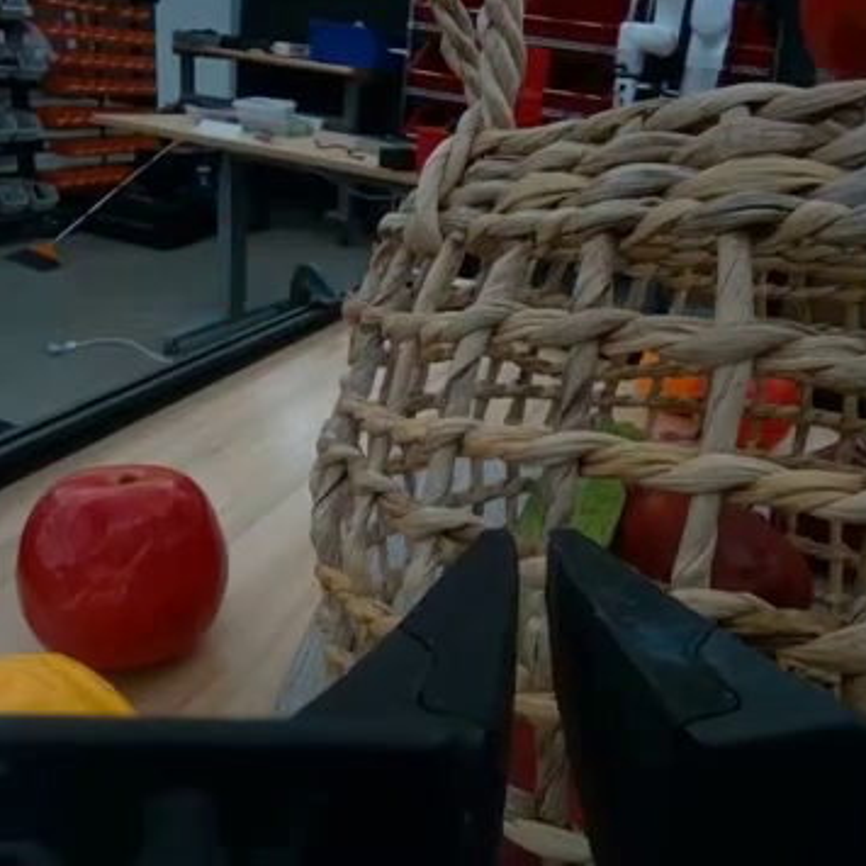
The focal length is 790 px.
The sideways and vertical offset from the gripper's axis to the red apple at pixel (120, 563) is 14.3 cm left and 9.1 cm down.
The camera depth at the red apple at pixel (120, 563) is 29.6 cm.
